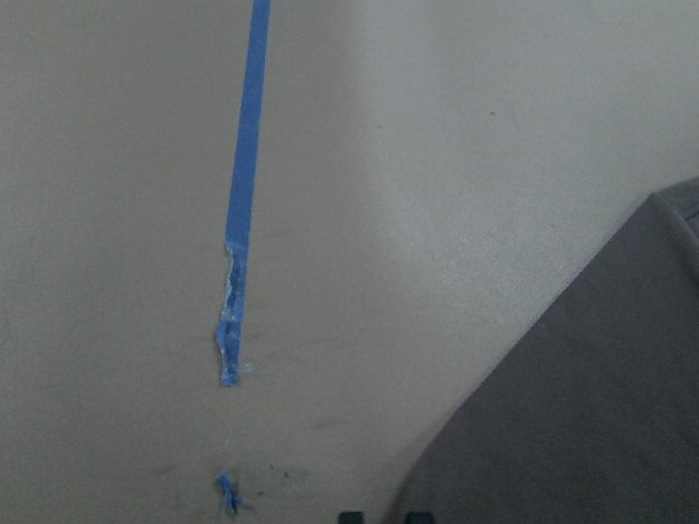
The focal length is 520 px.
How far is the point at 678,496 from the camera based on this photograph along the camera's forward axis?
17.2 cm

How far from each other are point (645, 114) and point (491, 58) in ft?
0.282

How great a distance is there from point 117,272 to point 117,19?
163mm

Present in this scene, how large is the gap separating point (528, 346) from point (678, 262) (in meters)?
0.083

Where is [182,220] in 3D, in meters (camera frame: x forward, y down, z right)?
(0.217, -0.017, -0.069)

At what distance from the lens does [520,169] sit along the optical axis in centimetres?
24.6

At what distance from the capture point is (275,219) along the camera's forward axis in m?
0.220

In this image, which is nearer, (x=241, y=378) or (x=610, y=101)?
(x=241, y=378)

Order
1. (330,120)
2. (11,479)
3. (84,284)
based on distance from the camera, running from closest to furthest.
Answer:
(11,479) → (84,284) → (330,120)

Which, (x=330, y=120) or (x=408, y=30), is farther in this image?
(x=408, y=30)

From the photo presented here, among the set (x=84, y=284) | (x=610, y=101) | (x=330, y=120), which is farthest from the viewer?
(x=610, y=101)

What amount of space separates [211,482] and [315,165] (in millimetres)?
138

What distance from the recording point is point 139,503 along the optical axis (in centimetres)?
16.0

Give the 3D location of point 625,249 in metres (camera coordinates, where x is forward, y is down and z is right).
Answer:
(0.224, -0.005, 0.119)

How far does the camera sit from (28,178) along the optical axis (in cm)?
22.3

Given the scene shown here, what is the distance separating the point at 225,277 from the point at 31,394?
0.249 ft

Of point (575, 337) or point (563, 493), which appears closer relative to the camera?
point (563, 493)

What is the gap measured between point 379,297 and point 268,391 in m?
0.056

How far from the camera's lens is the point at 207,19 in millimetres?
289

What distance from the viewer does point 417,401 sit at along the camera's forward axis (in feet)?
0.602

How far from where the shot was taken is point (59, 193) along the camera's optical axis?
0.220 metres

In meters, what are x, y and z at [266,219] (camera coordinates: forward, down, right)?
(0.220, -0.018, -0.035)

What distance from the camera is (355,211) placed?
0.225m
